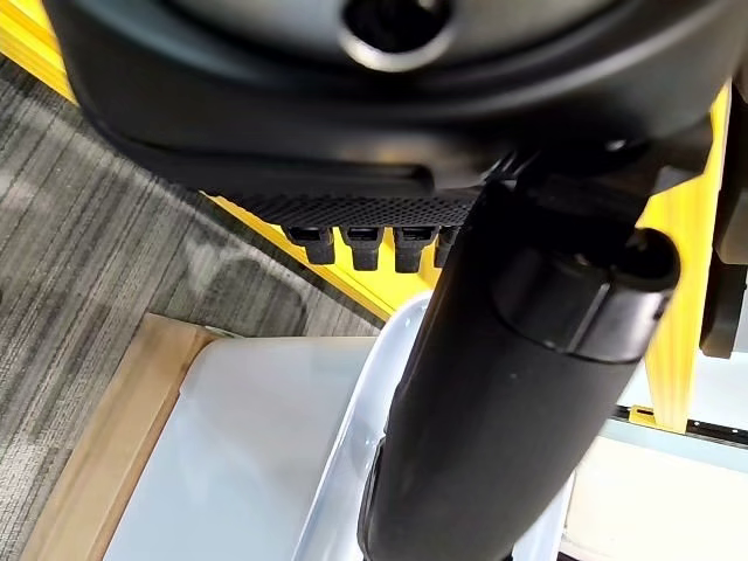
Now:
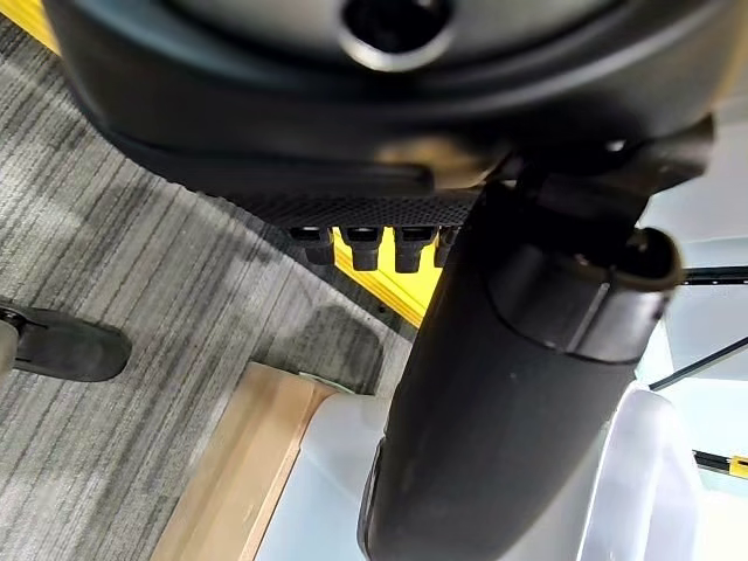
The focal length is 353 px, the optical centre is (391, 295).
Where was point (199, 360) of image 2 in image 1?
[85, 309]
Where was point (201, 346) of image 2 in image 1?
[86, 295]
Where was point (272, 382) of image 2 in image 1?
[161, 330]
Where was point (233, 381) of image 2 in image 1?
[128, 333]
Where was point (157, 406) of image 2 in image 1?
[38, 355]
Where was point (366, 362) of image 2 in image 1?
[287, 320]
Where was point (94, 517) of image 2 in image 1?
out of view
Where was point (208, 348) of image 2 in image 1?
[95, 298]
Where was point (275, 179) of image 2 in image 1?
on the gripper
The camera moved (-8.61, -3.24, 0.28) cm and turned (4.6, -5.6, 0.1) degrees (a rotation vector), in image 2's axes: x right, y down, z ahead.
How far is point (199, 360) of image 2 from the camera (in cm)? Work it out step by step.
Same point in image 1: (85, 309)
Lens distortion: small
Without the rotation = (85, 309) rotated by (-4.6, 5.6, -0.1) degrees = (139, 336)
Disparity in x = 139 - 199 = -60 px
Pixels from centre = 139 - 391 = -252 px
Depth = (focal length * move right - pixels from centre * move ahead) / disparity = (353 * (-8.61) - (-252) * 0.28) / (-60) = (-3039.33 - (-70.56)) / (-60) = -2968.77 / (-60) = 49.5 cm
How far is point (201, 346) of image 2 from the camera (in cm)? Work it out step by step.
Same point in image 1: (86, 295)
Lens distortion: small
Without the rotation = (86, 295) rotated by (-4.6, 5.6, -0.1) degrees = (141, 323)
Disparity in x = 141 - 201 = -60 px
Pixels from centre = 141 - 391 = -250 px
Depth = (focal length * move right - pixels from centre * move ahead) / disparity = (353 * (-8.61) - (-250) * 0.28) / (-60) = (-3039.33 - (-70)) / (-60) = -2969.33 / (-60) = 49.5 cm
